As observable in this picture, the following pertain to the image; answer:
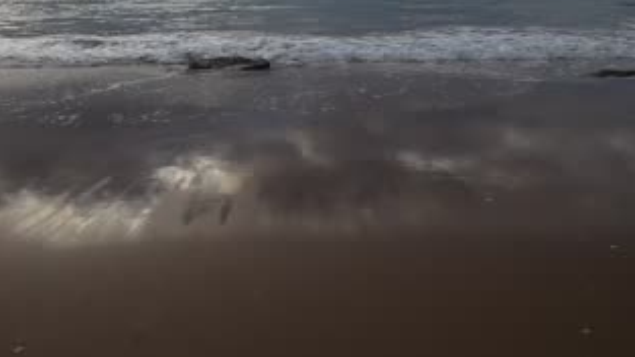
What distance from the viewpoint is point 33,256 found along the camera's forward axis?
5530mm

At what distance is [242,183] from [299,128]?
117 inches

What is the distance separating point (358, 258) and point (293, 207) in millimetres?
1394

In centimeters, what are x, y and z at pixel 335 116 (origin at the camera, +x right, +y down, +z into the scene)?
(34, -117, 1109)

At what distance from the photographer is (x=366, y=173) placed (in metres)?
7.70

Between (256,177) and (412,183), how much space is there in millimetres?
1980

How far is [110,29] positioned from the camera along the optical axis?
2858 centimetres

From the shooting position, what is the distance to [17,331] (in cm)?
441

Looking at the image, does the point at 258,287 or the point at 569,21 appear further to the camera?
the point at 569,21

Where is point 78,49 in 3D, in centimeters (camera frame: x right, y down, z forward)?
(-864, -467, 2123)

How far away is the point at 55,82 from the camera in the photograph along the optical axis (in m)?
15.1

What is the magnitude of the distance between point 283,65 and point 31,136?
9.13 meters

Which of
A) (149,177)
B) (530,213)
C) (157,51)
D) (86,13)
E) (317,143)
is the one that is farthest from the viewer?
(86,13)

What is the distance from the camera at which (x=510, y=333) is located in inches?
170

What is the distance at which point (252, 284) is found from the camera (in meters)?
5.02

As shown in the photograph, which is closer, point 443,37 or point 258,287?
point 258,287

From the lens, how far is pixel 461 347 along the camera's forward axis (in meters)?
4.17

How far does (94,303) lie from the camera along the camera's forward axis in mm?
4748

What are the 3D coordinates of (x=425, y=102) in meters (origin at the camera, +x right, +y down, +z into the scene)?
(2.22, -1.59, 12.21)

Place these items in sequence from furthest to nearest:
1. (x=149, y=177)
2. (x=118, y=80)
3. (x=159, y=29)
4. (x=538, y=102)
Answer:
(x=159, y=29), (x=118, y=80), (x=538, y=102), (x=149, y=177)

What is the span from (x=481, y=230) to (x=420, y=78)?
31.6 feet

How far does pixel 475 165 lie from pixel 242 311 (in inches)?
176

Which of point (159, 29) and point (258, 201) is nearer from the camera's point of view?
point (258, 201)
